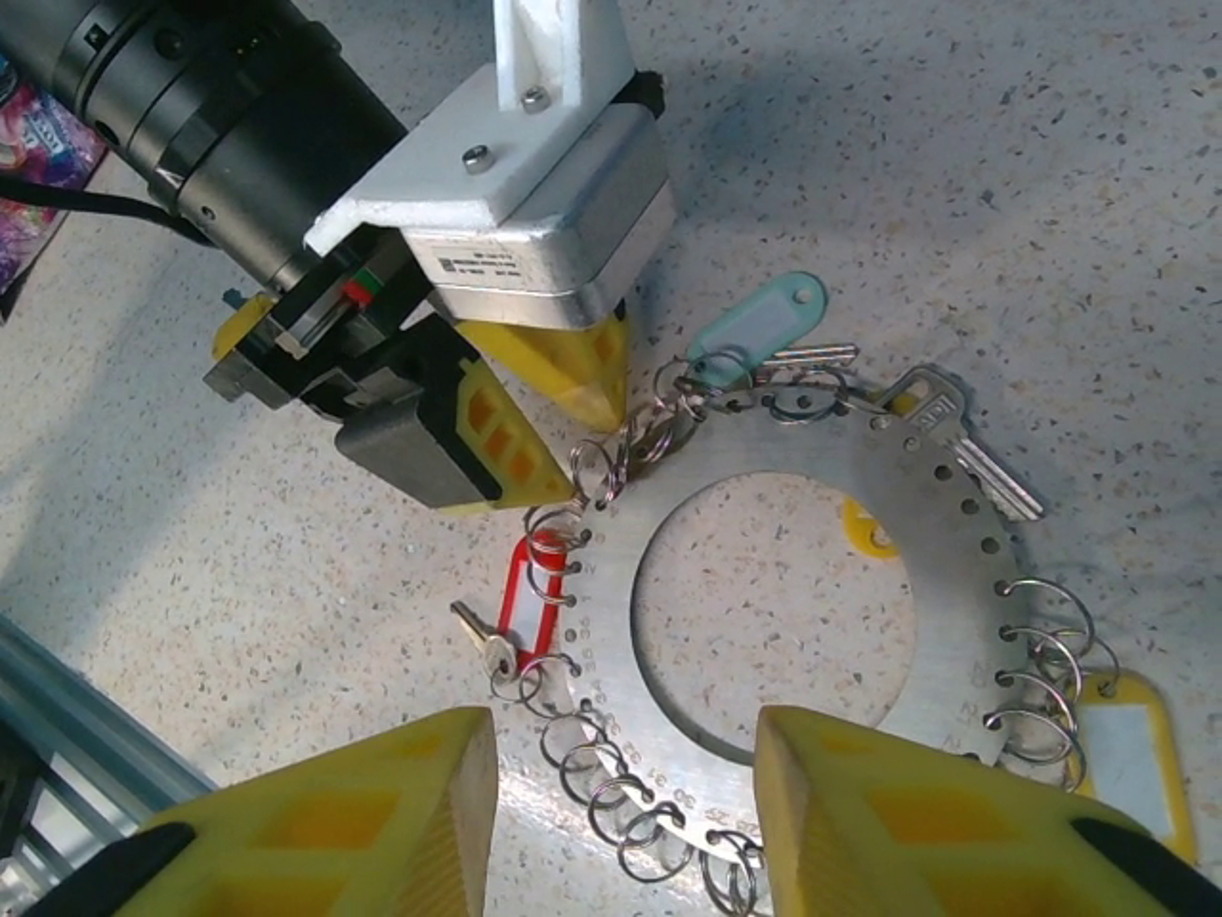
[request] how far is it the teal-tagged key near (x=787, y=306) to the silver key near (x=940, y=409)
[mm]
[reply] 57
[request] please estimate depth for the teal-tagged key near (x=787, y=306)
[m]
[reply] 0.24
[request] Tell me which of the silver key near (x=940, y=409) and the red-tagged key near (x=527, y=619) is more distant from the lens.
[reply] red-tagged key
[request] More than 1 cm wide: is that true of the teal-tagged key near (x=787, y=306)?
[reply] yes
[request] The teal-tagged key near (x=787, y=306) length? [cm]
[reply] 5
